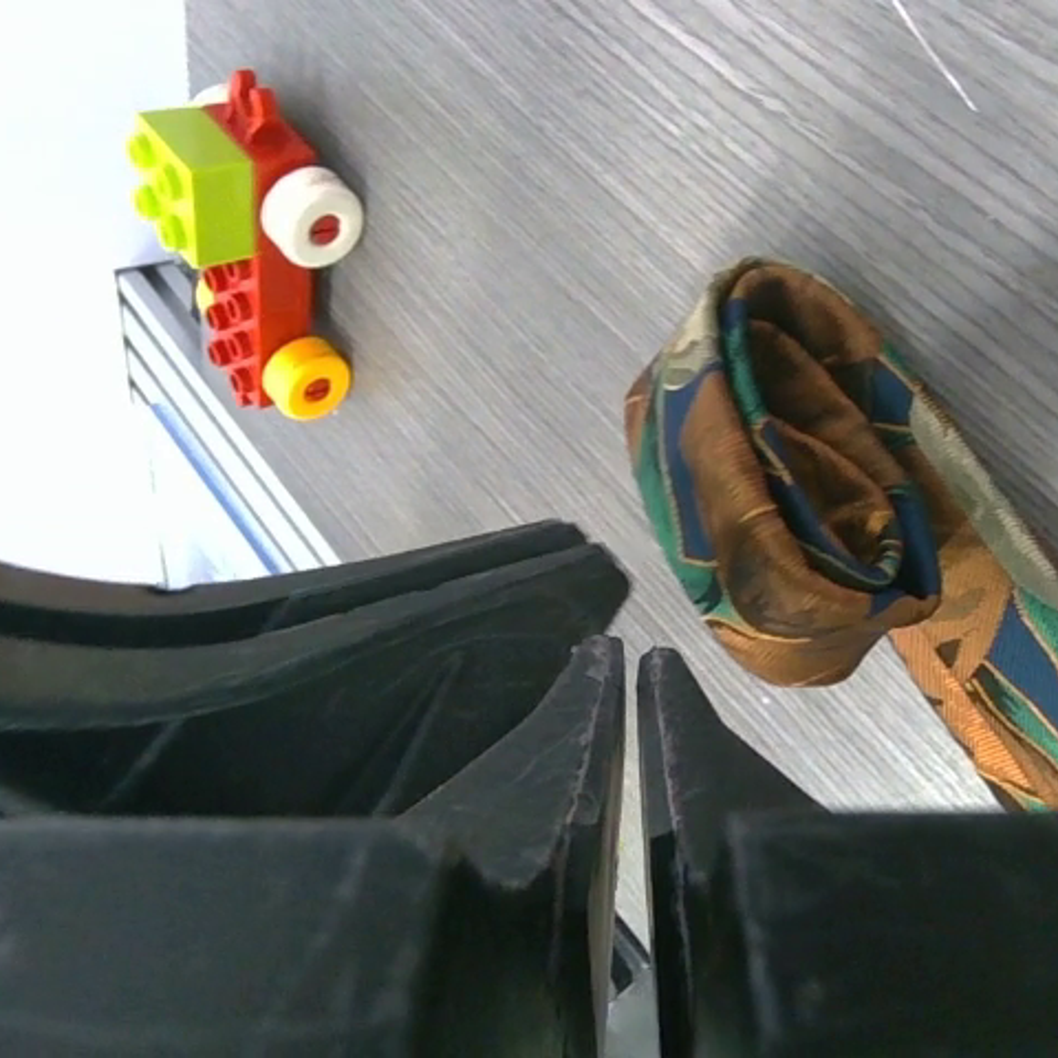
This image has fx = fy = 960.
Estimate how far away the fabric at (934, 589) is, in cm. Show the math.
Physical size ≈ 4.5 cm
Endpoints: (814, 685), (1019, 522)
Size in pixels = √((1019 - 814)² + (685 - 522)²) = 262 px
Distance = focal length · physical size / size in pixels = 960 · 4.5 / 262 = 16.5 cm
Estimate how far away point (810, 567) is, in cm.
14.9
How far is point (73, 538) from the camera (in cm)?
58.5
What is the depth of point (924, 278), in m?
0.163
